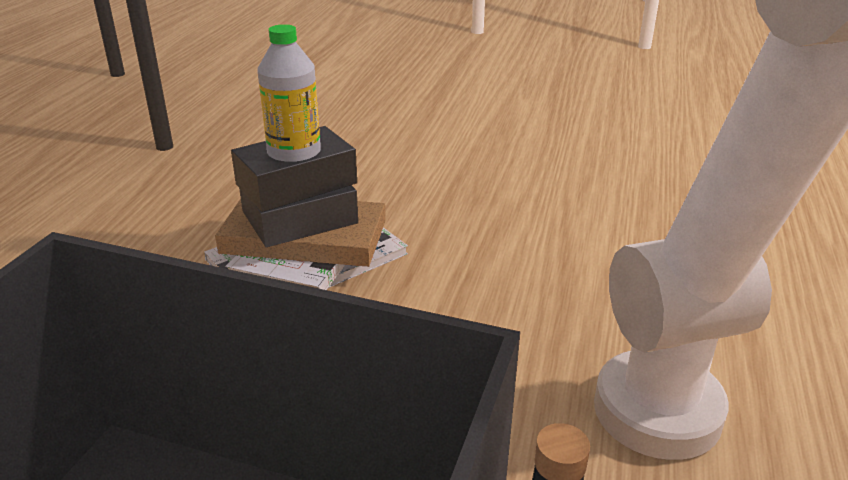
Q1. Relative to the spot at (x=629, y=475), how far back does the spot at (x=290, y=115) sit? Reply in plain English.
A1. Approximately 15.5 cm.

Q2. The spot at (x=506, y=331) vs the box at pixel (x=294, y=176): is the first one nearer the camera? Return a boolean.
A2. true

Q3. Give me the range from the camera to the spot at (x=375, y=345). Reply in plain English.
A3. 57.5 cm, roughly.

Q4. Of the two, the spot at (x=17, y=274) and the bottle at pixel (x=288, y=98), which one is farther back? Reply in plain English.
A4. That would be the bottle at pixel (x=288, y=98).

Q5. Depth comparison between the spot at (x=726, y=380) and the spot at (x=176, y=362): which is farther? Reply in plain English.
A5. My answer is the spot at (x=726, y=380).

